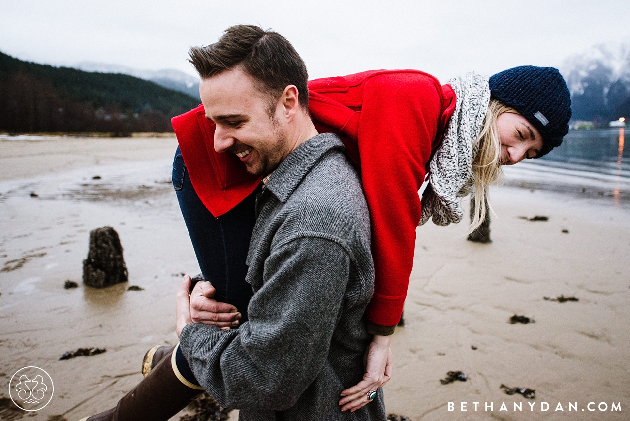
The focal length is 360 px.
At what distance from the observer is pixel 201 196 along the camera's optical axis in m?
1.50

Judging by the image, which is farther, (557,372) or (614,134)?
(614,134)

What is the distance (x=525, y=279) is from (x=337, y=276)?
4.84 meters

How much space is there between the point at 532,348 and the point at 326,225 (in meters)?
3.34

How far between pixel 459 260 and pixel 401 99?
4792 millimetres

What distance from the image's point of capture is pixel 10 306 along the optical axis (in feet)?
12.9

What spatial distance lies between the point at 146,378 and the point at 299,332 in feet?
4.18

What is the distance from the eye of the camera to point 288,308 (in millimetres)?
1127

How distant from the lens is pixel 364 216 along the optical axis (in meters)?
1.31

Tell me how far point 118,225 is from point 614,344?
7678mm

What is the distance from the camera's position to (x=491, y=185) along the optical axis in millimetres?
2143

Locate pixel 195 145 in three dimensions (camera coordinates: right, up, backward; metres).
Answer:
(-0.52, 0.28, -1.56)

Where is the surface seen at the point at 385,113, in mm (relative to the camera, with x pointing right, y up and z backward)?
(292, 402, -1479)

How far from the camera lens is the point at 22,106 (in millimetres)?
37906

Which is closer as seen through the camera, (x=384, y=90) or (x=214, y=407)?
(x=384, y=90)

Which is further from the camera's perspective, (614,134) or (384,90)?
(614,134)

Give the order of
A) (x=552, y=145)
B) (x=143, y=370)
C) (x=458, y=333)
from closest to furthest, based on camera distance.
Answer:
(x=552, y=145) < (x=143, y=370) < (x=458, y=333)

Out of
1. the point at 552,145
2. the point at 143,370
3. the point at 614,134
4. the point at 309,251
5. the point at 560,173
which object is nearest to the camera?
the point at 309,251

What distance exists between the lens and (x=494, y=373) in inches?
123

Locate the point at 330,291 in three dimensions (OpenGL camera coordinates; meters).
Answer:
(0.05, -0.26, -1.14)

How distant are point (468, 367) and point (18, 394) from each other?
367 centimetres

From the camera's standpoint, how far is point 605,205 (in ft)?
32.7

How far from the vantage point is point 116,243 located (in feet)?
14.6
